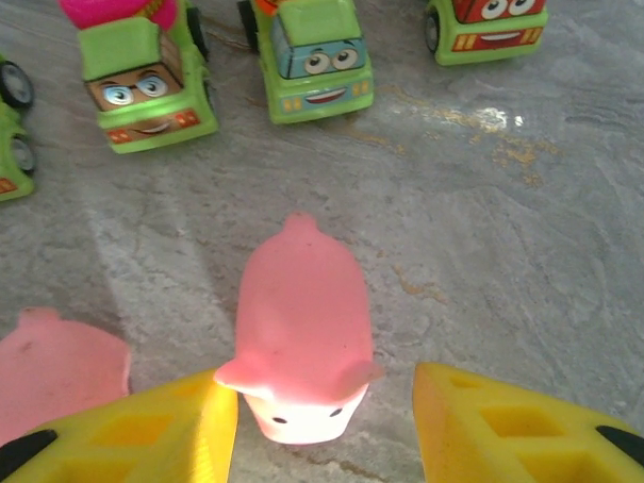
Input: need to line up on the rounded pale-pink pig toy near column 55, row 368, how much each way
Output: left: 5.5 cm / up: 1.0 cm
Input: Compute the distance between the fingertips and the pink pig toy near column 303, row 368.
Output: approx. 1.7 cm
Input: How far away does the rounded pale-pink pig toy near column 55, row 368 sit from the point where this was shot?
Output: approx. 8.3 cm
